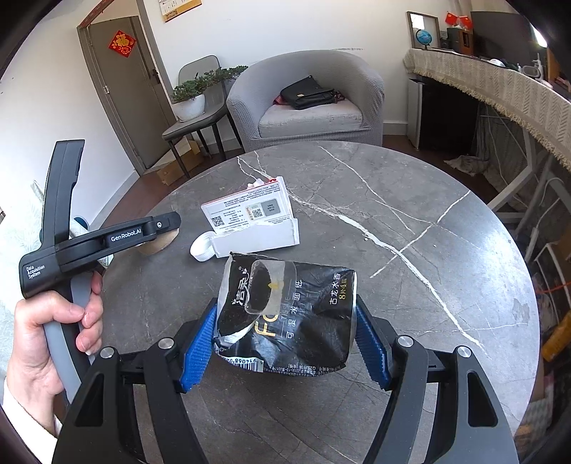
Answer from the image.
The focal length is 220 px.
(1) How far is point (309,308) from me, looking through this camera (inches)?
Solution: 4.0 inches.
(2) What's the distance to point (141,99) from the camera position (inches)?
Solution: 65.6 inches.
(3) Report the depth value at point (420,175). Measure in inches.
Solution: 8.6 inches.
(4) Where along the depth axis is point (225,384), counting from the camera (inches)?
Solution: 4.8 inches.
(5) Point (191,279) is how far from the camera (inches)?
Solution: 7.4 inches.
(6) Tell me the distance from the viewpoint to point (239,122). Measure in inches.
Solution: 34.4 inches.
